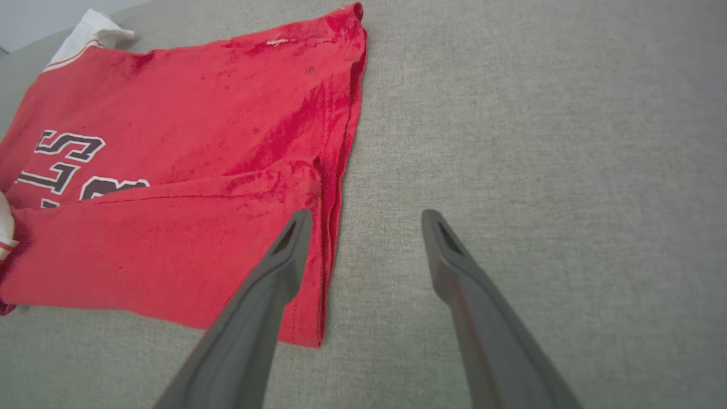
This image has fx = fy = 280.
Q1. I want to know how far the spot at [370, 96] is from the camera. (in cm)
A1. 20 centimeters.

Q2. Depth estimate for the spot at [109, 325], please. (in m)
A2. 0.18 meters.

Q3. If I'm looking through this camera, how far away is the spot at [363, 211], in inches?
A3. 6 inches.

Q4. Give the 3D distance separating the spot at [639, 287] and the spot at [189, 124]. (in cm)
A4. 31 centimeters.

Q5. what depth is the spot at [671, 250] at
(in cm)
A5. 13 centimeters.

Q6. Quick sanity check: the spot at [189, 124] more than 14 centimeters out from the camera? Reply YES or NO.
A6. YES.

